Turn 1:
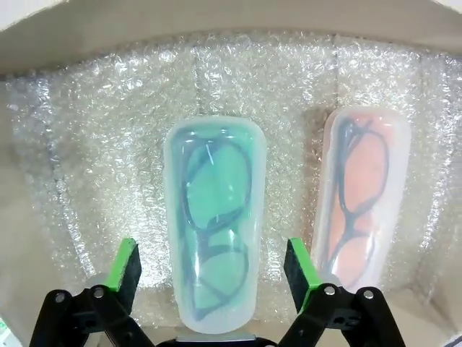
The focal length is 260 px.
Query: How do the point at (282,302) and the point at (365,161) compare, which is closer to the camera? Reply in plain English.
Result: Of the point at (282,302) and the point at (365,161), the shallower in depth is the point at (365,161).
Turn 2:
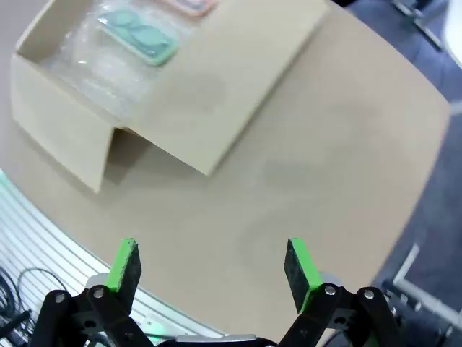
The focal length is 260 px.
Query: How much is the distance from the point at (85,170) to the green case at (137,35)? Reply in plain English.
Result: The point at (85,170) and the green case at (137,35) sit about 22.7 cm from each other.
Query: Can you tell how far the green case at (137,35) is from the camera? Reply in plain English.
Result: The distance from the camera to the green case at (137,35) is 35.9 cm.
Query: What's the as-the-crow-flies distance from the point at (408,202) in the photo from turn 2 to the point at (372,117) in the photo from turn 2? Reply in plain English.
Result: The Euclidean distance from the point at (408,202) in the photo from turn 2 to the point at (372,117) in the photo from turn 2 measures 16.6 cm.
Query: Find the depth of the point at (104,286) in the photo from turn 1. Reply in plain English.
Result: Relative to the camera, the point at (104,286) in the photo from turn 1 sits at a depth of 9.3 cm.
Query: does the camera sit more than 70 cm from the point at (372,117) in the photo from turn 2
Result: no
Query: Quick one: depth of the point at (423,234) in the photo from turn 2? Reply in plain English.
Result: The point at (423,234) in the photo from turn 2 appears at a camera distance of 131.6 cm.
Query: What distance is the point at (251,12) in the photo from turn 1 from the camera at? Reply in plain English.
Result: The point at (251,12) in the photo from turn 1 appears at a camera distance of 10.8 cm.
